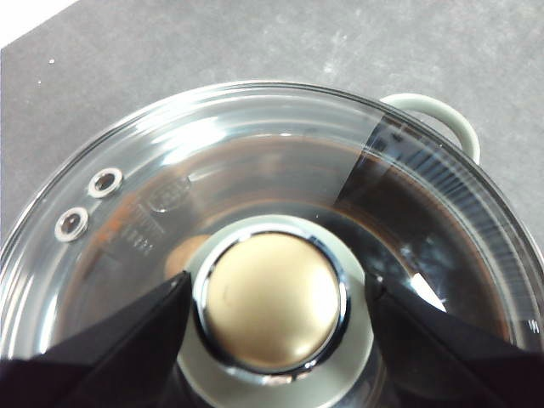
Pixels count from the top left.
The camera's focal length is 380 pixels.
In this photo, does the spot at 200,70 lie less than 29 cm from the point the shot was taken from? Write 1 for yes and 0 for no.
0
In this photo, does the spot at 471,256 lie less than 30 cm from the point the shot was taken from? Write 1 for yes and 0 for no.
1
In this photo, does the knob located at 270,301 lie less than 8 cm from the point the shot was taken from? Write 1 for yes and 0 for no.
0
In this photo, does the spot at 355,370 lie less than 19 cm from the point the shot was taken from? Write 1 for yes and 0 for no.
1
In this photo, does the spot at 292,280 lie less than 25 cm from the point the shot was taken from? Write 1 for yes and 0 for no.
1
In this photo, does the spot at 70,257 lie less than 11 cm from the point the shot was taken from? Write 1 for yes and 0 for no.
0
